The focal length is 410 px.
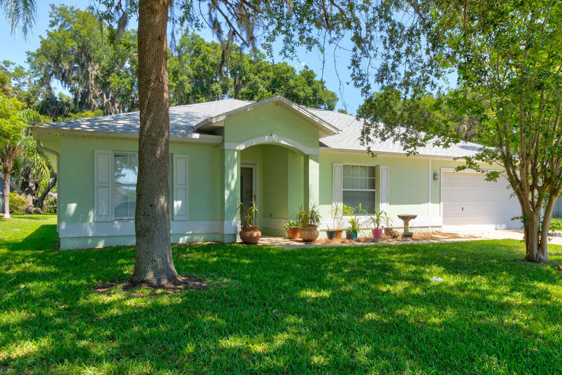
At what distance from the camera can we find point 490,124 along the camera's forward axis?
7.54 meters

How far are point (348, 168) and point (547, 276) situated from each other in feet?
23.8

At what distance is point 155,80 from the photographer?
19.6 feet

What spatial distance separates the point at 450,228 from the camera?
15.0m

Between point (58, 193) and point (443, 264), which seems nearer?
point (443, 264)

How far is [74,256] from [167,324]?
17.0 ft

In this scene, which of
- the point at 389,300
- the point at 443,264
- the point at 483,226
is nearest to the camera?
the point at 389,300

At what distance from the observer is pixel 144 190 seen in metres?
5.87

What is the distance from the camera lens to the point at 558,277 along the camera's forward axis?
659 centimetres

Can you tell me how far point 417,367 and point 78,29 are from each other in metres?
34.6

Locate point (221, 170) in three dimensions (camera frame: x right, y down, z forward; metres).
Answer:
(-1.58, -0.42, 10.98)

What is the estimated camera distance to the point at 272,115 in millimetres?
11214

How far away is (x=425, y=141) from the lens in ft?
28.0

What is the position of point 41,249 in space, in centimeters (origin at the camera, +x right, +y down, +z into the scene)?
(-568, 150, 972)

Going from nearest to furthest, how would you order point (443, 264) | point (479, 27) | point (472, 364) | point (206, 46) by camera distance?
point (472, 364)
point (479, 27)
point (443, 264)
point (206, 46)

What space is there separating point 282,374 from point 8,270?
19.8 ft

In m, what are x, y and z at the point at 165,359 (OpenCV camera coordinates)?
(-0.97, 1.45, 3.33)

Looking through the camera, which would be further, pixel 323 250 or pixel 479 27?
pixel 323 250

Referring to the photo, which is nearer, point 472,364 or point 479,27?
point 472,364

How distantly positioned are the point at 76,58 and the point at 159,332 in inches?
1337

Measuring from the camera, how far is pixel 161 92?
598 centimetres

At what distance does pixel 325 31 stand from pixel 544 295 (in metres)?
6.14

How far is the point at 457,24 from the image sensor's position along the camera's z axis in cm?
680
